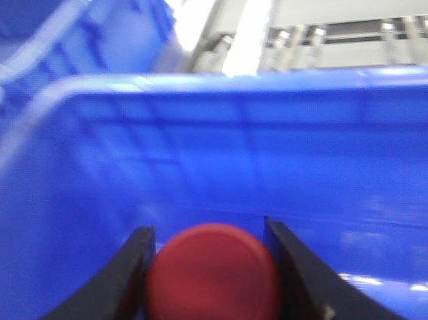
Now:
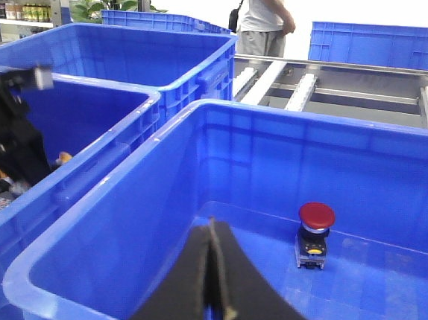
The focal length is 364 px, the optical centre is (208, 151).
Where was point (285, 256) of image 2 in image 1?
hidden
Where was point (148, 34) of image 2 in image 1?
out of view
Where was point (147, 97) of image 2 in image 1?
out of view
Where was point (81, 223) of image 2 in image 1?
out of view
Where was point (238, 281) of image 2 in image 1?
on the gripper
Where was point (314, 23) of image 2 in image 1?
out of view
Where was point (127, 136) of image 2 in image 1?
out of view
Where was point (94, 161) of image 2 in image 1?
out of view
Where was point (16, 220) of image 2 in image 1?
out of view
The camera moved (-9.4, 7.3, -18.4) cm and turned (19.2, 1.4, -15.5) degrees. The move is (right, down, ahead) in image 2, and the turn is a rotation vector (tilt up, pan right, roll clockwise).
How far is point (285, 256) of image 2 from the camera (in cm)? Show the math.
Match in image 1: hidden, so can't triangulate
Estimated depth ~ 41.0 cm
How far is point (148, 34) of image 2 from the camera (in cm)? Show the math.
Match in image 1: out of view, so can't triangulate
Estimated depth ~ 71.9 cm
